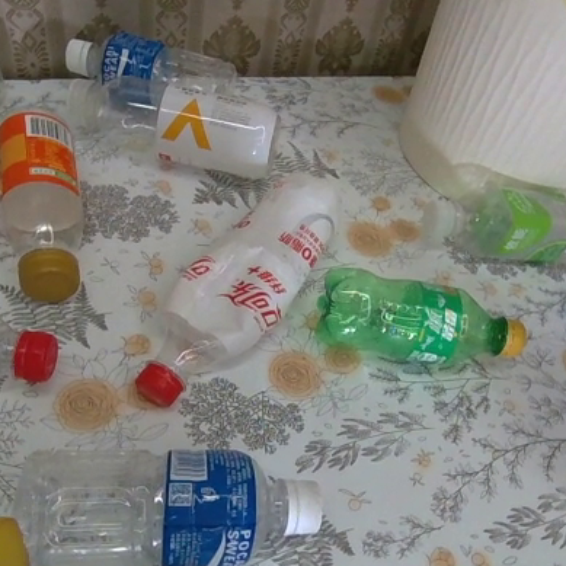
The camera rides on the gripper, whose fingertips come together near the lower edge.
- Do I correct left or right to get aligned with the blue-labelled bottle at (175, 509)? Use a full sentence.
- With the gripper as reference, the blue-labelled bottle at (175, 509) sits to the left.
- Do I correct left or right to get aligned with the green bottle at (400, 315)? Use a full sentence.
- With the gripper as reference, the green bottle at (400, 315) sits to the right.
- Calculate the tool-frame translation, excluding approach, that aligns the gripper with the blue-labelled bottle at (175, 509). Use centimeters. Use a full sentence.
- The in-plane displacement from the gripper axis to the blue-labelled bottle at (175, 509) amounts to 6 centimeters left and 13 centimeters down.
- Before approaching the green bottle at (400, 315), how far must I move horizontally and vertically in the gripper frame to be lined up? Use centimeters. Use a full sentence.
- In the end effector's frame, pointing the fingers straight at the green bottle at (400, 315) calls for a shift of 7 centimeters right and 10 centimeters down.
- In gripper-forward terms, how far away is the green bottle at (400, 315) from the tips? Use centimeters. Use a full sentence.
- The remaining forward travel before the fingers are even with the green bottle at (400, 315) is 31 centimeters.
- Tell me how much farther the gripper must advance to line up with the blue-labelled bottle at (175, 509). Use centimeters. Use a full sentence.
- The blue-labelled bottle at (175, 509) lies ahead of the gripper tips, along the gripper axis, by 15 centimeters.
